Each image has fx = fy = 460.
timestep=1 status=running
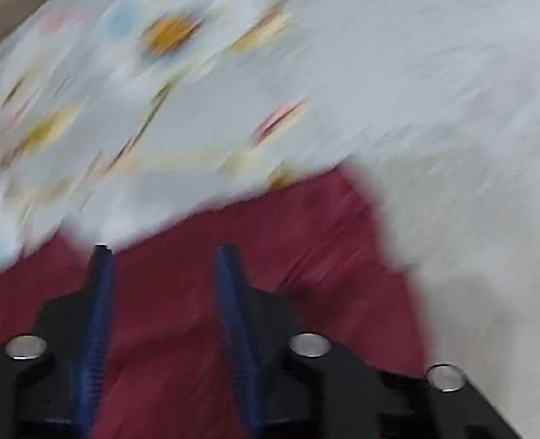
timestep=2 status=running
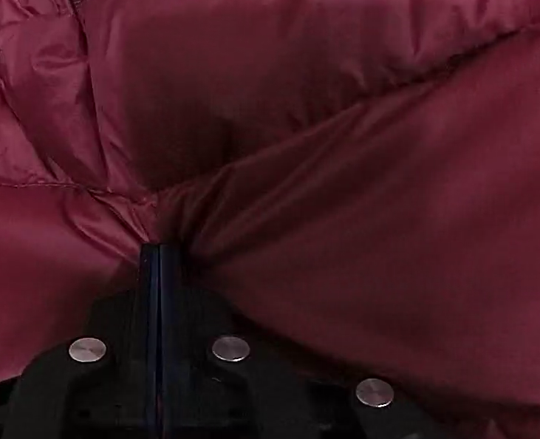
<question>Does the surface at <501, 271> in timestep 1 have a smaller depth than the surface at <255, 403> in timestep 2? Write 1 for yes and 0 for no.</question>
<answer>0</answer>
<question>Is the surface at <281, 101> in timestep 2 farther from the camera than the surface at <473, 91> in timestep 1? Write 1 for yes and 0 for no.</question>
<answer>0</answer>
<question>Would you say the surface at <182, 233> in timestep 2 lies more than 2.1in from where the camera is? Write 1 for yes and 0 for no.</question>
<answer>1</answer>
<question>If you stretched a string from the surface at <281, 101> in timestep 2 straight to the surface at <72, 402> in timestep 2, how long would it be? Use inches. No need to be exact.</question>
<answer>3in</answer>
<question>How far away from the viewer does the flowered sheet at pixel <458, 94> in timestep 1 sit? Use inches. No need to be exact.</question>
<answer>11in</answer>
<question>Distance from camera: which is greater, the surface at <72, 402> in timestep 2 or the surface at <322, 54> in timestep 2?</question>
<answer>the surface at <322, 54> in timestep 2</answer>
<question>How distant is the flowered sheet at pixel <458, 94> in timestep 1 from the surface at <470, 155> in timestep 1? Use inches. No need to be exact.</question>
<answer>2in</answer>
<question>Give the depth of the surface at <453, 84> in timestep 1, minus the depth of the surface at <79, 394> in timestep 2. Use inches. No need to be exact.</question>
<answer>8in</answer>
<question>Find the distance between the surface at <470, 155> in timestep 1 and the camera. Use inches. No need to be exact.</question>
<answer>10in</answer>
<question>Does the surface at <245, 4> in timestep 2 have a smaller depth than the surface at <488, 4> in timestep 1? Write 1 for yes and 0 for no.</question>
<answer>1</answer>
